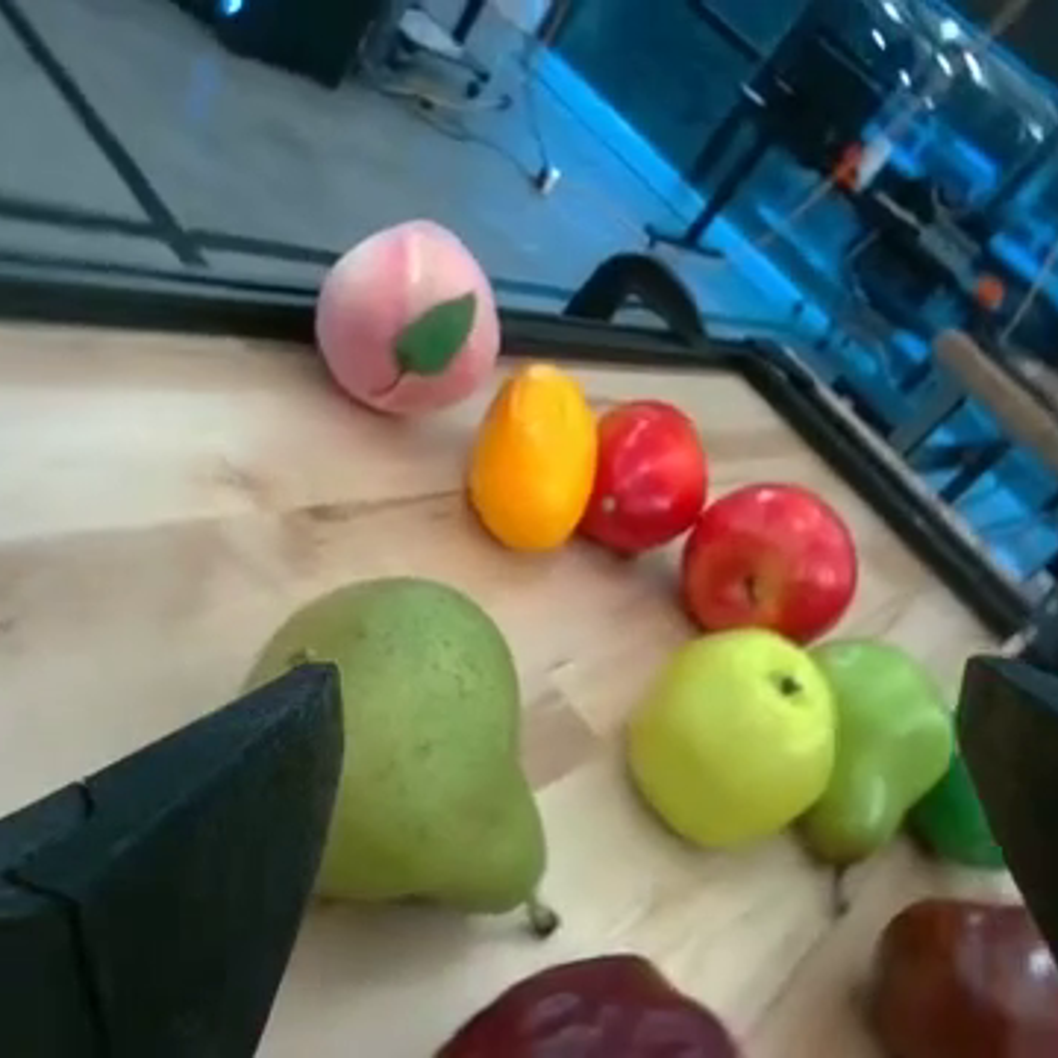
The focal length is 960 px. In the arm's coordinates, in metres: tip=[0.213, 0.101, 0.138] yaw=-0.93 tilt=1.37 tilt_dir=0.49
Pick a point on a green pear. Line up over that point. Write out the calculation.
Green pear: at (433, 839)
Spot straight below the gripper: below the image
Gap right in the image: about 0.026 m
Gap up in the image: about 0.059 m
Image right, in the arm's axes = (cos(yaw), sin(yaw)) = (cos(-0.93), sin(-0.93)) = (0.598, -0.802)
Image up, in the arm's axes = (-sin(yaw), cos(yaw)) = (0.802, 0.598)
Move = gap right * image right + gap up * image up = 0.026 * (0.598, -0.802) + 0.059 * (0.802, 0.598) = (0.063, 0.014) m
Goal = tip + move = (0.213, 0.101) + (0.063, 0.014) = (0.276, 0.115) m
Length of the move = sqrt(0.063^2 + 0.014^2) = 0.065 m
Lined up already (within 0.02 m)? 0.065 >= 0.02, so no
